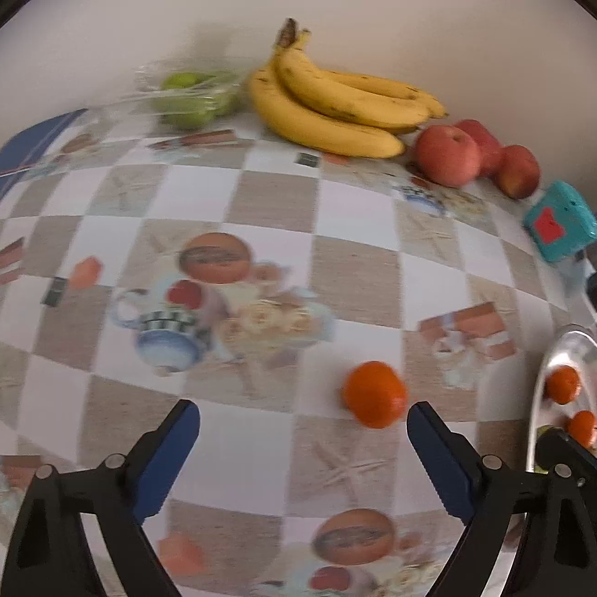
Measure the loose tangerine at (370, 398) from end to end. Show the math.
Physical span ≈ 3.1 cm
Edges: (352, 414), (398, 375)
Apparent span = sqrt((398 - 352)^2 + (414 - 375)^2) = 60 px
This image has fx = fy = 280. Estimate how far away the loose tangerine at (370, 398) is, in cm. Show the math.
Depth = focal length * physical span / apparent span = 280 * 3.1 / 60 = 14.5 cm
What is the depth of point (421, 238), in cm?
21.2
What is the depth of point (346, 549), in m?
0.13
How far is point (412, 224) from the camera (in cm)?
21.6
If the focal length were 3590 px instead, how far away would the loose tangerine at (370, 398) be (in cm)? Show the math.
Depth = focal length * physical span / apparent span = 3590 * 3.1 / 60 = 185.5 cm
